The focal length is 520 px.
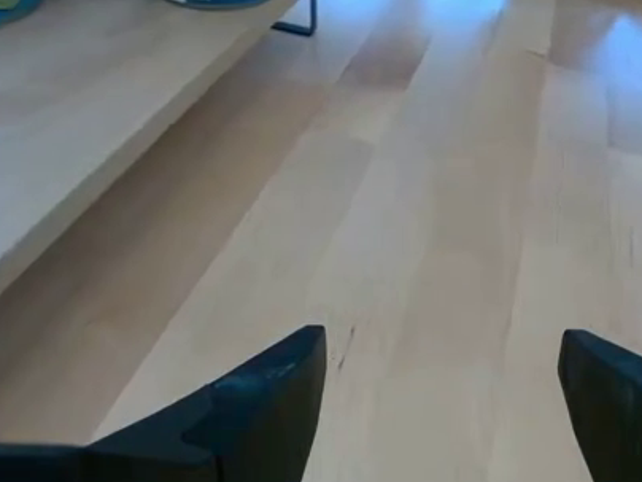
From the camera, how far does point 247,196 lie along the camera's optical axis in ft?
0.916

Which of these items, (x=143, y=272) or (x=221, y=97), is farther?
(x=221, y=97)

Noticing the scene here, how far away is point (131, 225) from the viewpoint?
10.42 inches

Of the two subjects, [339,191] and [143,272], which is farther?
[339,191]

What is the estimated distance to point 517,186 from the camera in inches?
11.30

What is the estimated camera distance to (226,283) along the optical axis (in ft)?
0.787

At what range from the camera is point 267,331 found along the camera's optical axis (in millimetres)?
222

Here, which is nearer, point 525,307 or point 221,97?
point 525,307

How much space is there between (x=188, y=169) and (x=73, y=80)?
0.216 ft

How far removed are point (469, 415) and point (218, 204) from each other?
16.2 centimetres

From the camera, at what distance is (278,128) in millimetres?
321

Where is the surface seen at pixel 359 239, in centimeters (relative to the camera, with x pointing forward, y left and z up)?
(25.9, -2.0, 0.1)

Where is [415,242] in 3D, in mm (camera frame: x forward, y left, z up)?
(257, -48, -1)

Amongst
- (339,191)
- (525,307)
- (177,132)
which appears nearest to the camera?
(525,307)

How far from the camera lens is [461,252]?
0.253m

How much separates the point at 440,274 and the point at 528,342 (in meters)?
0.052

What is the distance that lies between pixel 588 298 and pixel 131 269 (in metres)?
0.215

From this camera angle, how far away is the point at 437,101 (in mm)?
346

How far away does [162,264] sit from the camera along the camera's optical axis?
0.811 feet

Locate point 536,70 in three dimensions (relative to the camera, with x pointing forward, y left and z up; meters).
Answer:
(0.378, -0.164, 0.130)

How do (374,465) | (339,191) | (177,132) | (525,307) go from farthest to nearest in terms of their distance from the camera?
1. (177,132)
2. (339,191)
3. (525,307)
4. (374,465)

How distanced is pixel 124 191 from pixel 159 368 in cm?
10.9

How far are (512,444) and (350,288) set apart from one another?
96 millimetres
